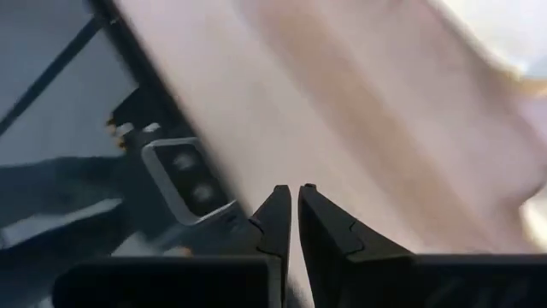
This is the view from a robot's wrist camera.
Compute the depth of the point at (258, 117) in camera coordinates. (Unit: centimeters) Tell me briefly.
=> It's 15.9 cm away.
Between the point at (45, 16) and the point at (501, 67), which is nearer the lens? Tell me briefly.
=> The point at (501, 67) is nearer the lens.
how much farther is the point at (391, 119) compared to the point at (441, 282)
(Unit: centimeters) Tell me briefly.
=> 10.3 cm more distance.
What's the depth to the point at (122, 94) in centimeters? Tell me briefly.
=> Roughly 18.6 cm.
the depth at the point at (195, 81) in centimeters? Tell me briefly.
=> It's 17.0 cm away.
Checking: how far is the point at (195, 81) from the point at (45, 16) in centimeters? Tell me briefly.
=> My estimate is 13.9 cm.
